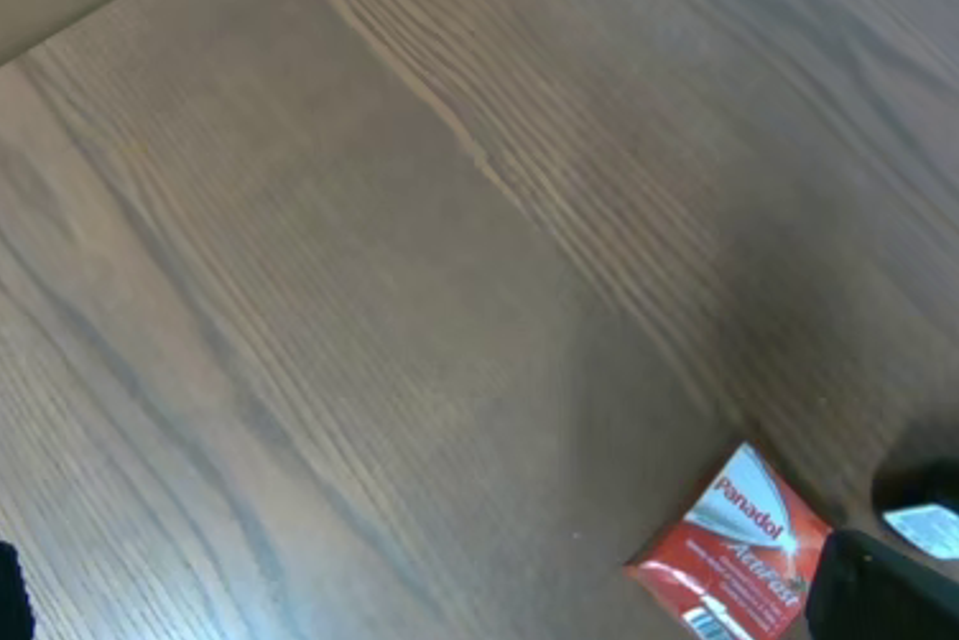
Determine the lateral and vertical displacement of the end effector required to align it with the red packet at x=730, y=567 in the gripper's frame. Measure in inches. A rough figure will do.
6 inches right and 9 inches down
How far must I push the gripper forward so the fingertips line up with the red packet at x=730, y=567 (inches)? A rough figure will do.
9 inches
